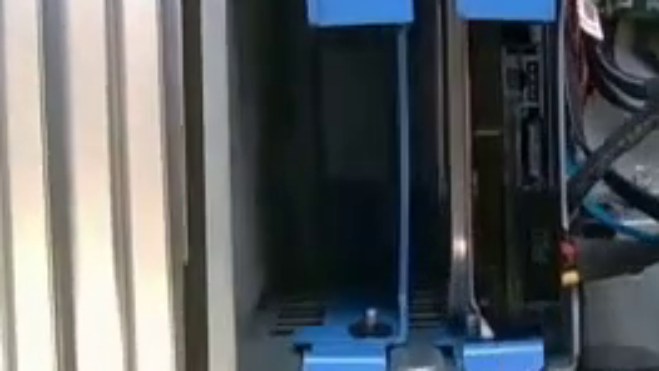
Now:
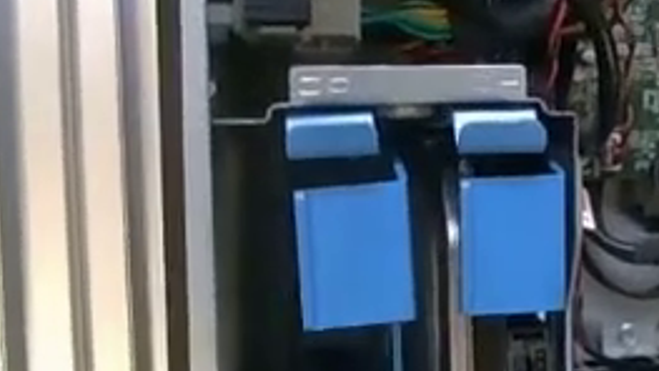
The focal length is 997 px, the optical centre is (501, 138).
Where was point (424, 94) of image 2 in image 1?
out of view
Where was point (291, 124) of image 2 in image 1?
out of view
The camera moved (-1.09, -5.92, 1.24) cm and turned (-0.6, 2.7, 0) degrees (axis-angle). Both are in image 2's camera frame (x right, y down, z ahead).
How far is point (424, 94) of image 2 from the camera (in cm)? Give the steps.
Same point in image 1: out of view, so can't triangulate
Depth ≈ 18.4 cm
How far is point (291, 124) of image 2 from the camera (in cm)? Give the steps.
Same point in image 1: out of view, so can't triangulate
Depth ≈ 17.9 cm
